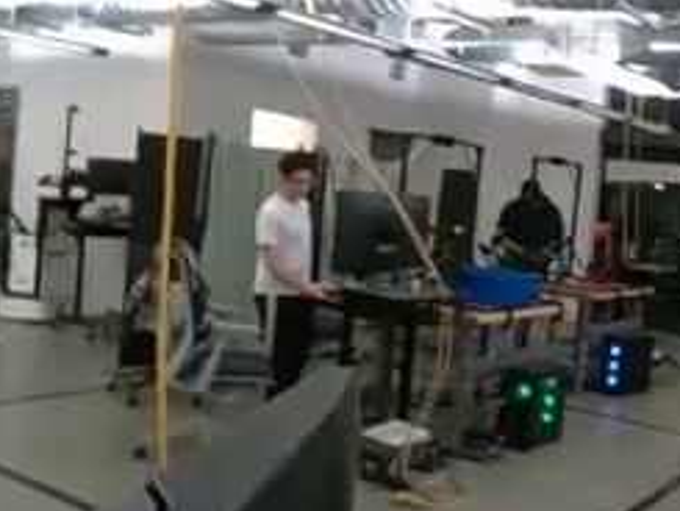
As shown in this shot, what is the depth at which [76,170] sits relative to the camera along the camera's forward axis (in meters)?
6.489

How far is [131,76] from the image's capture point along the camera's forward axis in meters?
6.292

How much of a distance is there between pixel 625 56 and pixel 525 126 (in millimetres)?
793

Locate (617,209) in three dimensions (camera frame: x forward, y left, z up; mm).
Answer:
(5606, -1797, 293)

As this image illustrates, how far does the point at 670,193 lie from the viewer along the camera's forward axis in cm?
542.9

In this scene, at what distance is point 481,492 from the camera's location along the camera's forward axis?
4453 mm

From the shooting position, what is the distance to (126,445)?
4756mm

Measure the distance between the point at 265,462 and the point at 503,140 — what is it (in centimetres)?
585.2

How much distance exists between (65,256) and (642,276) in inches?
162.56

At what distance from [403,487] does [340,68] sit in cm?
277.2

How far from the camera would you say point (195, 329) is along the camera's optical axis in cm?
497.5

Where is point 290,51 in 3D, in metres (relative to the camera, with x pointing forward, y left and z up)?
(5.853, 0.296, 1.308)

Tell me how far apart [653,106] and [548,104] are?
0.678m

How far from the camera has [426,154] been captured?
5703 mm

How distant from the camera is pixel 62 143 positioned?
643.5 centimetres

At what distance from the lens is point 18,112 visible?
21.382 ft

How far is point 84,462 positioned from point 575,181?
128.89 inches

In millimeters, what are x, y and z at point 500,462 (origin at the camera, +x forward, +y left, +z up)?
(4909, -899, -1142)
